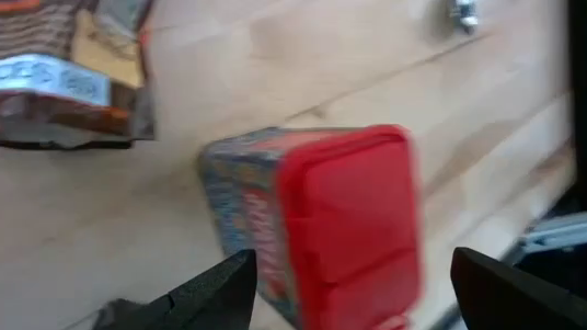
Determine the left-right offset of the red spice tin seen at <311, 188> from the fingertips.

Looks like 1.3 cm left.

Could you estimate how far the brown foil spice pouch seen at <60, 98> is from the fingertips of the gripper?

I estimate 9.5 cm.

